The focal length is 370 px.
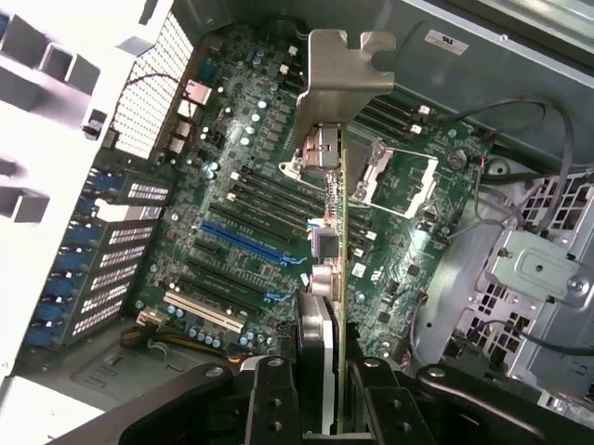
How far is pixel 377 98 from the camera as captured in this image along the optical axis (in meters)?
0.38

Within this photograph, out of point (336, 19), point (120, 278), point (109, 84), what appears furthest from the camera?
point (120, 278)

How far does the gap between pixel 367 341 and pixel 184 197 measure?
0.24 m

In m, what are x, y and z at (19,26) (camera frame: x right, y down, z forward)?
(-0.272, -0.192, 0.357)

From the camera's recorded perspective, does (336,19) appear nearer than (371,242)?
Yes

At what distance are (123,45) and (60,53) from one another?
0.18 meters

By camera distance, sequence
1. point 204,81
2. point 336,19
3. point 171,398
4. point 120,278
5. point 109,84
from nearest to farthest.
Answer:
point 171,398 → point 109,84 → point 336,19 → point 120,278 → point 204,81

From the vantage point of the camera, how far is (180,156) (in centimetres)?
37.6

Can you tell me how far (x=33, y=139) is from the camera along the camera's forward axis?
1.284 feet

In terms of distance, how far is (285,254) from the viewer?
37.7cm

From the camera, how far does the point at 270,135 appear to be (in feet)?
1.22

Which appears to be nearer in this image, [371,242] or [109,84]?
[109,84]

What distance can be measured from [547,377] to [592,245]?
11.9cm

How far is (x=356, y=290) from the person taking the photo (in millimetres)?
383

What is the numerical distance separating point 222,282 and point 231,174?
113 mm

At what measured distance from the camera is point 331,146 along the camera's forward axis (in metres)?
0.13

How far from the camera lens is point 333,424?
0.390 ft

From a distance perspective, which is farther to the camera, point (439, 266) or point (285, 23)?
point (439, 266)

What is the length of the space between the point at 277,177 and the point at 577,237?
0.28 meters

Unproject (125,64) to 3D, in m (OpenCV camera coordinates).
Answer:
(-0.108, -0.099, 0.228)

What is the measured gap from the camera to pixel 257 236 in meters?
0.38

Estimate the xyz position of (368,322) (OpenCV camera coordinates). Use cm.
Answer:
(7.5, 10.6, 38.4)

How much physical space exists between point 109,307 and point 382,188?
29.2cm
